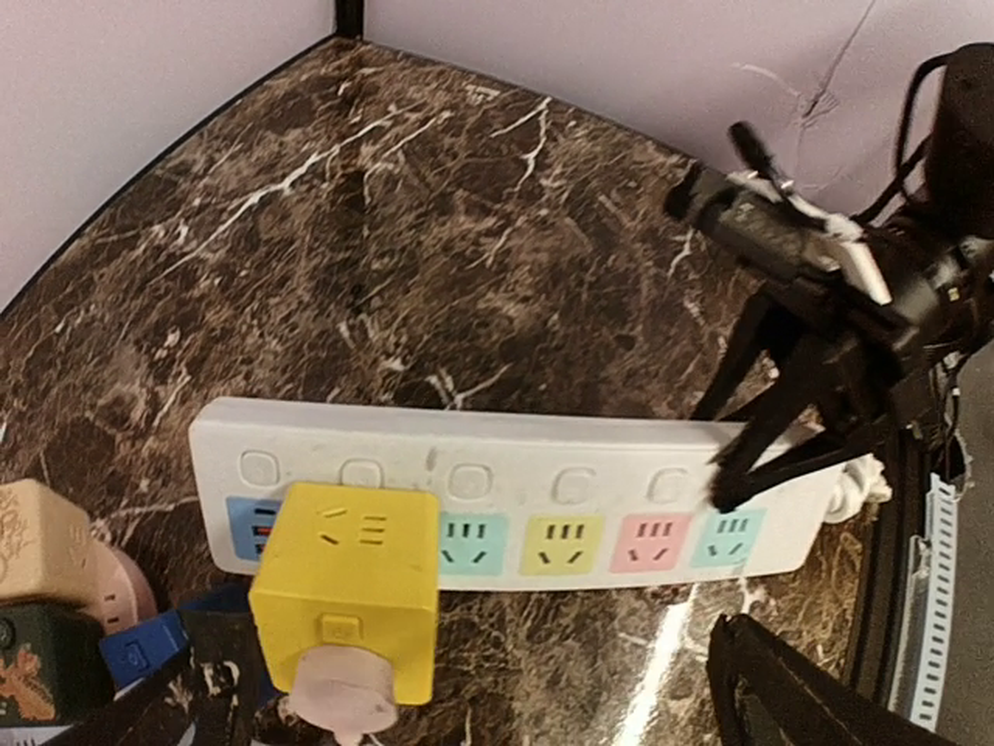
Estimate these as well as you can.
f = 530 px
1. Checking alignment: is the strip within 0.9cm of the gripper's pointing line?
no
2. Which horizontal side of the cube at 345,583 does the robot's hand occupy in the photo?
right
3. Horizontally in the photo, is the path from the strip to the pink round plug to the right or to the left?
left
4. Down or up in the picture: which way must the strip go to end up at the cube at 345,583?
down
